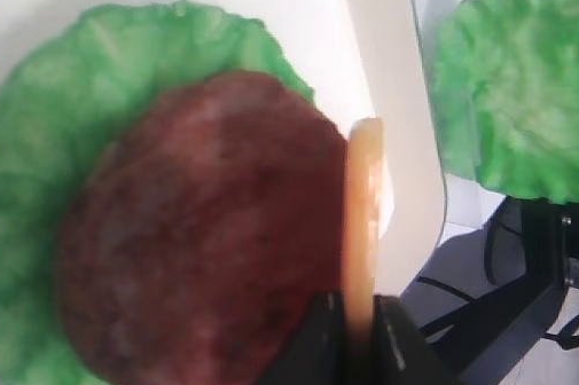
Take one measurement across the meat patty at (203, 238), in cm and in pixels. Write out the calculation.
True size ≈ 8.3 cm
Endpoints: (89, 366), (318, 111)
Size in the image = √((318 - 89)² + (366 - 111)²) = 343 px
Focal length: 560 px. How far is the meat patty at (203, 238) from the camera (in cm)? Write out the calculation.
Depth = focal length · true size / size in the image = 560 · 8.3 / 343 = 13.6 cm
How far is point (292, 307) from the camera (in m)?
0.161
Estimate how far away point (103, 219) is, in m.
0.120
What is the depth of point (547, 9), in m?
0.241
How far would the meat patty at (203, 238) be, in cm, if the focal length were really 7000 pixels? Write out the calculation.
Depth = focal length · true size / size in the image = 7000 · 8.3 / 343 = 169.4 cm
